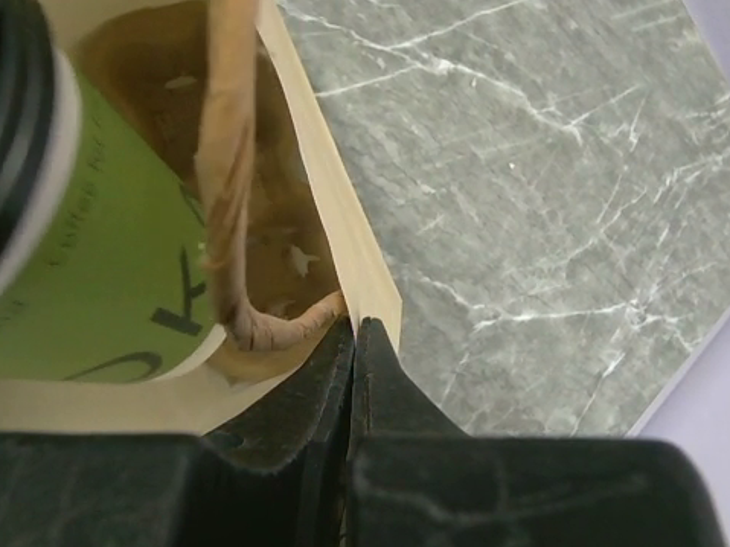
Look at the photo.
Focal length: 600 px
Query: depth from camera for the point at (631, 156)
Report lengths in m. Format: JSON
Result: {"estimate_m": 0.557}
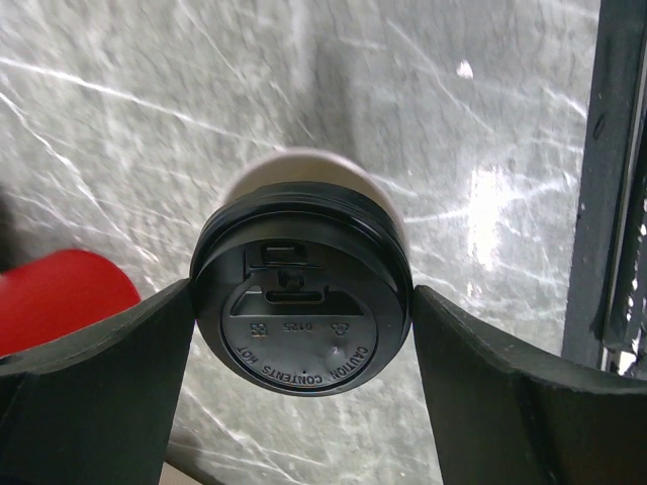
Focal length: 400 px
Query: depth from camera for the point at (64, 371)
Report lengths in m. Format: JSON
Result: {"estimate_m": 0.071}
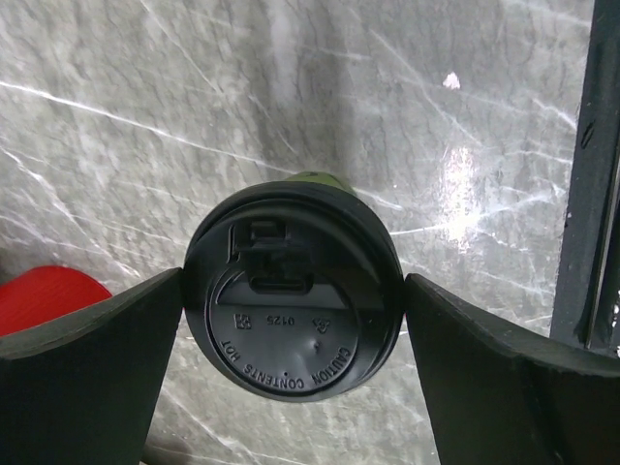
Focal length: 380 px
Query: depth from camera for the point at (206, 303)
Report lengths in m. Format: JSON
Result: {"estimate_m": 0.143}
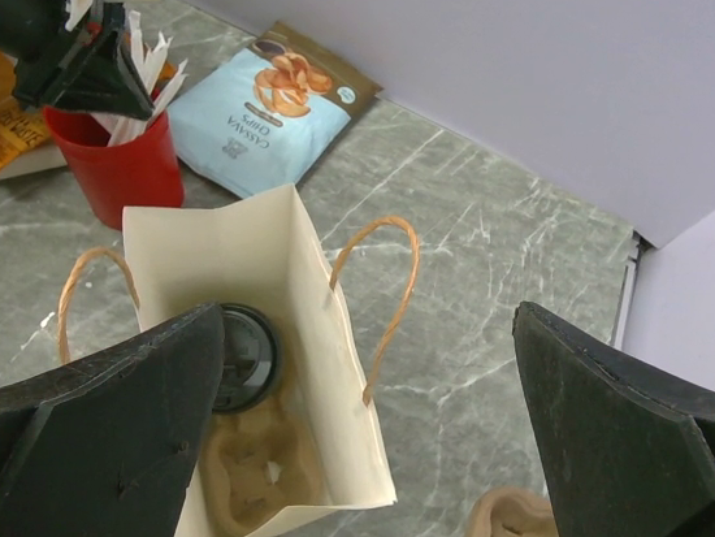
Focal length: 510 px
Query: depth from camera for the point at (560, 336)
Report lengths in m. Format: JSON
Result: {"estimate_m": 0.111}
